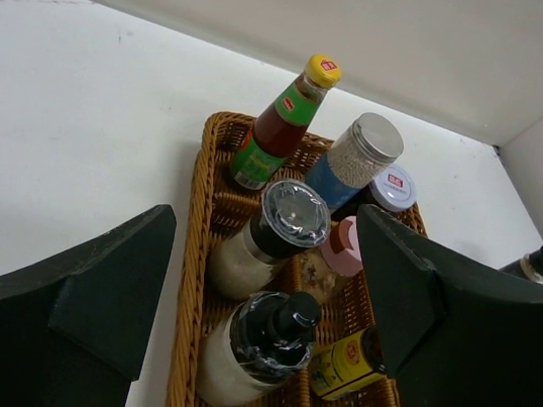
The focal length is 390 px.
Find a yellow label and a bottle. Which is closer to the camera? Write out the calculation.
Yellow label: pixel (340, 371), depth ≈ 32.5 cm
Bottle: pixel (264, 341), depth ≈ 25.8 cm
Depths: 25.8 < 32.5
Closer: bottle
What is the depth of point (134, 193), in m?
0.416
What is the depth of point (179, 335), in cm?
30.4
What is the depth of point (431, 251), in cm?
9.4
